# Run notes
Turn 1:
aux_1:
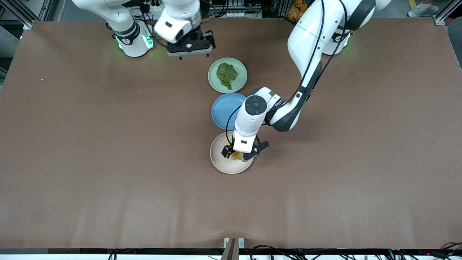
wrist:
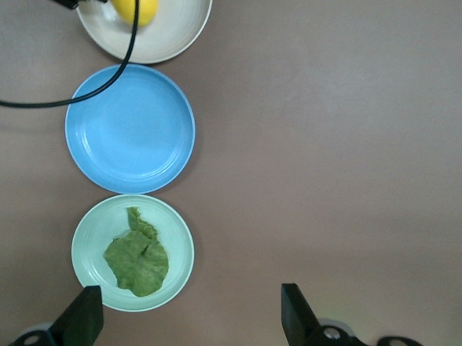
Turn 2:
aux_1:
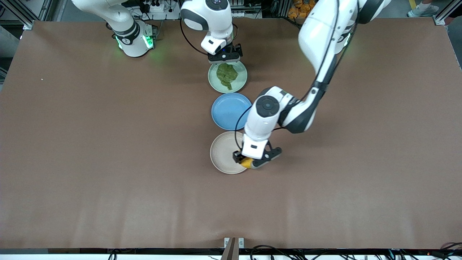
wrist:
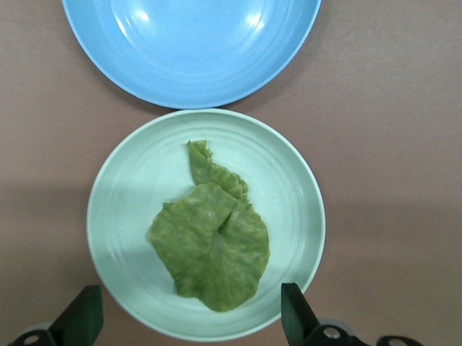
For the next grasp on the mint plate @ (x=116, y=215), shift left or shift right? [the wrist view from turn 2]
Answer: Easy: left.
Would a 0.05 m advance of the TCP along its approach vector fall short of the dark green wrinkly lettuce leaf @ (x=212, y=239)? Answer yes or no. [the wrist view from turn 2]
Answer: Yes.
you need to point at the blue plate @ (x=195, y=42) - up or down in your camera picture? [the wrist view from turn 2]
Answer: Needs to go up.
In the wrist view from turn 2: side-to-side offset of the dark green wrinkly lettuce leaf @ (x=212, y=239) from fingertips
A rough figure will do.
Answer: 0.01 m right or so.
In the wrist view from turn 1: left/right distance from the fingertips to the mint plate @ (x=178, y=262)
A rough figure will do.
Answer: 0.04 m left.
